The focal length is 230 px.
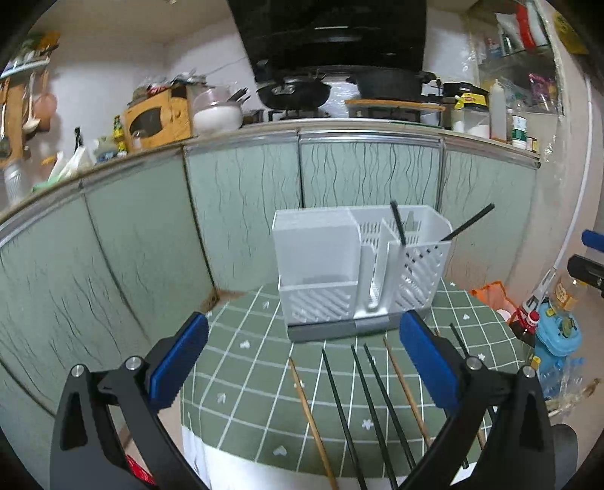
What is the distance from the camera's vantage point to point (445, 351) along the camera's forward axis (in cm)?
7.0

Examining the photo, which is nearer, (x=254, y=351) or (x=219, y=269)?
(x=254, y=351)

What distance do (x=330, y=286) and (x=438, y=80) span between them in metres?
1.282

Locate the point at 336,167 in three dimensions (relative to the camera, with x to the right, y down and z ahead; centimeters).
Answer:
(10.6, -25.6, 67.6)

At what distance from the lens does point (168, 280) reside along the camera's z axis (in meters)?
0.742

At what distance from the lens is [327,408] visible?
9.53 inches

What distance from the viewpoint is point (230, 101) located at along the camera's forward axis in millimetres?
657

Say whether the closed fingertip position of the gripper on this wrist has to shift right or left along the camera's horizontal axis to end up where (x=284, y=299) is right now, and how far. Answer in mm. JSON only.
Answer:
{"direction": "left", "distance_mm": 23}

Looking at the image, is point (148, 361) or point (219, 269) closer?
point (148, 361)

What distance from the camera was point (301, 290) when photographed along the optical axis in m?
0.295

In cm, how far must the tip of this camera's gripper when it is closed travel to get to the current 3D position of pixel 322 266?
17.5

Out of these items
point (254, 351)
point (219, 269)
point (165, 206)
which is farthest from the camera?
point (219, 269)

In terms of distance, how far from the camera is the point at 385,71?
0.653m

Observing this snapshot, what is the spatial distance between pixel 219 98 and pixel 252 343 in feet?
2.594

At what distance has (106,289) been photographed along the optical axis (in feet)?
1.533

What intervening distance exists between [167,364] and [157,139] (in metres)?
1.195

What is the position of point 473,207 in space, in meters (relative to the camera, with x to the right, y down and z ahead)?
(0.567, -0.143, 0.610)

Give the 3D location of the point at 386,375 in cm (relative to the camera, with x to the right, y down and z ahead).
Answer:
(11.8, 17.5, 27.6)

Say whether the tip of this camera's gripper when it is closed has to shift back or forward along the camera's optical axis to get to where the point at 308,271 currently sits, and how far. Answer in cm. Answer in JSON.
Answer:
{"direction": "forward", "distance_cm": 17.8}

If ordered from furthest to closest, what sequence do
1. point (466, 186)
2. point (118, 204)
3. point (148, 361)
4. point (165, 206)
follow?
point (165, 206) → point (466, 186) → point (118, 204) → point (148, 361)

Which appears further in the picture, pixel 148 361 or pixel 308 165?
pixel 308 165

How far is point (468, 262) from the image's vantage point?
70.4 cm

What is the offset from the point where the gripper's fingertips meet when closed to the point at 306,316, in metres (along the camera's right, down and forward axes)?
(0.006, 0.057, 0.189)

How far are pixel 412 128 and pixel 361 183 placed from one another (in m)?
0.244

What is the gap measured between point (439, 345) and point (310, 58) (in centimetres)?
128.3

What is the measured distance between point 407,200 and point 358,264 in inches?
19.86

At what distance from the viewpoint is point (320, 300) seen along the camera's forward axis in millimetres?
307
